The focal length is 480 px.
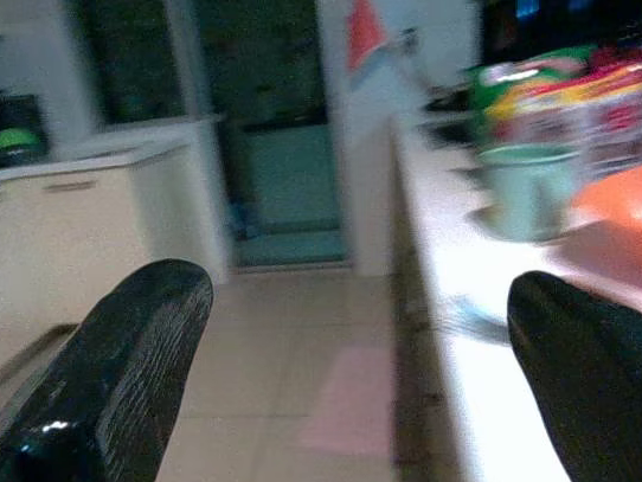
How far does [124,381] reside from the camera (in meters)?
0.062

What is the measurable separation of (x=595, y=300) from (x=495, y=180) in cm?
40.8

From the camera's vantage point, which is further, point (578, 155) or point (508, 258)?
point (578, 155)

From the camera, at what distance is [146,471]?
0.072 m

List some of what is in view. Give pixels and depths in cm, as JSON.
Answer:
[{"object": "cup", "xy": [526, 187], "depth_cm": 44.6}]

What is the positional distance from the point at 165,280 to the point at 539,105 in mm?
546

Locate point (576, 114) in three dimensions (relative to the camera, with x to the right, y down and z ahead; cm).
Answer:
(27.7, -13.7, 52.1)

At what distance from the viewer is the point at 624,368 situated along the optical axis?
2.58 inches

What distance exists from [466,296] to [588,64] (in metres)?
0.390

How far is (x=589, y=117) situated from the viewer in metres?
0.522

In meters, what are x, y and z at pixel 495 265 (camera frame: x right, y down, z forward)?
(0.153, 0.022, 0.420)

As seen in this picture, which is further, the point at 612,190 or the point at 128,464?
the point at 612,190

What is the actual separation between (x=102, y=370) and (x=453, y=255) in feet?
1.392

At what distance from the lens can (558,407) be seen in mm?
82

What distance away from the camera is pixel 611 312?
0.075 m

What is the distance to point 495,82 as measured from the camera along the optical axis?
24.17 inches

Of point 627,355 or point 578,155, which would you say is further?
point 578,155

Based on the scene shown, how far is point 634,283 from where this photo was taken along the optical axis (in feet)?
1.163
